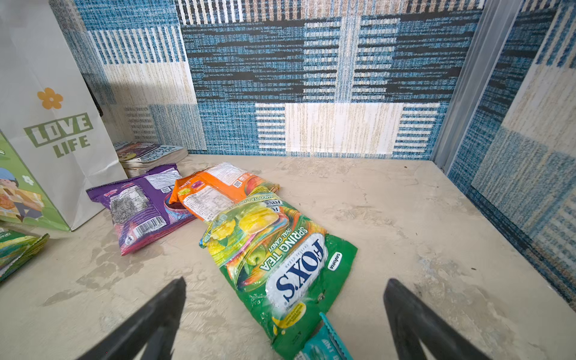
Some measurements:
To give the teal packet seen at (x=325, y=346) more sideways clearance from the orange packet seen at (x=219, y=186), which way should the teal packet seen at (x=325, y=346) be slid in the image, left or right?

Right.

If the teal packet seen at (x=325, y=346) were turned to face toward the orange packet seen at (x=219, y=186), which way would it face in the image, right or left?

Left.

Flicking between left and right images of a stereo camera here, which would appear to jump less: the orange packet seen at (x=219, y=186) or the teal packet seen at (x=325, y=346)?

The orange packet.

